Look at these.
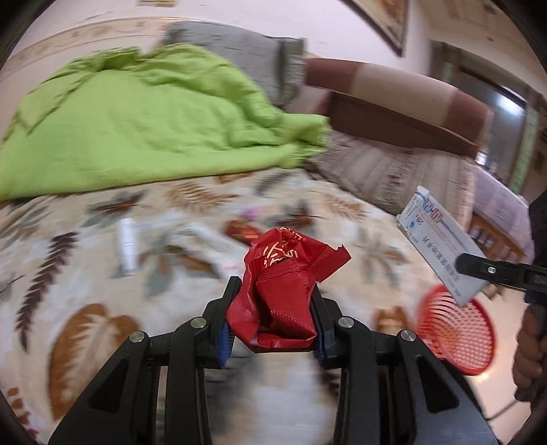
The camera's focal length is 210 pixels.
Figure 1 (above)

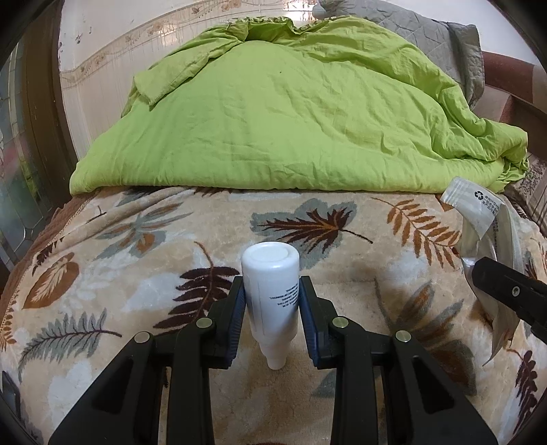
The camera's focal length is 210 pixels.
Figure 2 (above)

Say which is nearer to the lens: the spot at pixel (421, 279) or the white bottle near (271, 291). The white bottle near (271, 291).
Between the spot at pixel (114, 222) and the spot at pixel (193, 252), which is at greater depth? The spot at pixel (114, 222).
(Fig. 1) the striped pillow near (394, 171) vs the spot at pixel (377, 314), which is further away The striped pillow near (394, 171).
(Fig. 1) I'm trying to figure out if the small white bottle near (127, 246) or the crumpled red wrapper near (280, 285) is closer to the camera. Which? The crumpled red wrapper.
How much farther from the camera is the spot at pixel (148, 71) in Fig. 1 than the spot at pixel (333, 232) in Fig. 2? 24.7 cm.
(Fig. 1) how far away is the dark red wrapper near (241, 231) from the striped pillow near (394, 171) Approximately 54.5 cm.
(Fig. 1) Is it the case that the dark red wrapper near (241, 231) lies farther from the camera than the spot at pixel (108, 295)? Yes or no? Yes.
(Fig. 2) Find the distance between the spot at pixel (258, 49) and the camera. Approximately 37.0 cm.
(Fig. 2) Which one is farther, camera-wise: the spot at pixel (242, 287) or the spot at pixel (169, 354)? The spot at pixel (242, 287).
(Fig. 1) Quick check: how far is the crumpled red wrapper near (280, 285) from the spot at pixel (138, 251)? Approximately 26.5 cm.
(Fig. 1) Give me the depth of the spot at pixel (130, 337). Approximately 6.2 cm.
